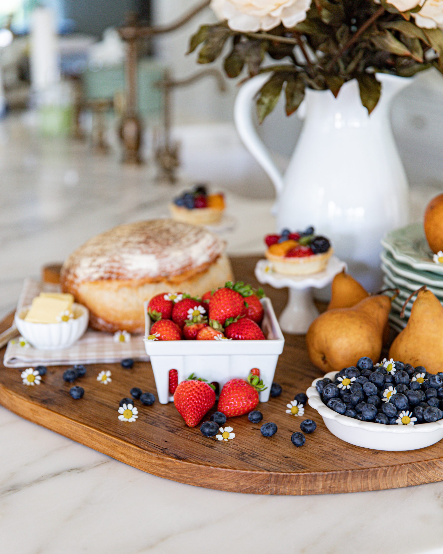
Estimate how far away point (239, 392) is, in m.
0.655
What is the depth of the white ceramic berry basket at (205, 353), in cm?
67.8
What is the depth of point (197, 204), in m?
1.258
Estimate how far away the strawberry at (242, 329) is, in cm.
68.8
